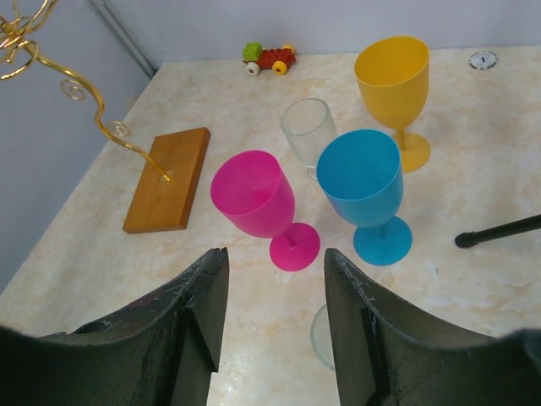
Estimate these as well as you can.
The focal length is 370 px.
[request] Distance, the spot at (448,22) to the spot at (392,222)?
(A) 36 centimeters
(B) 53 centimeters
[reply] A
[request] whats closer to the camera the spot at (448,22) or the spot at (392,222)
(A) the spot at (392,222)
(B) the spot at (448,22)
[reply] A
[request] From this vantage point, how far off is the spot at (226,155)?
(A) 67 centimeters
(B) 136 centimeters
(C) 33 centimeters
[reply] A
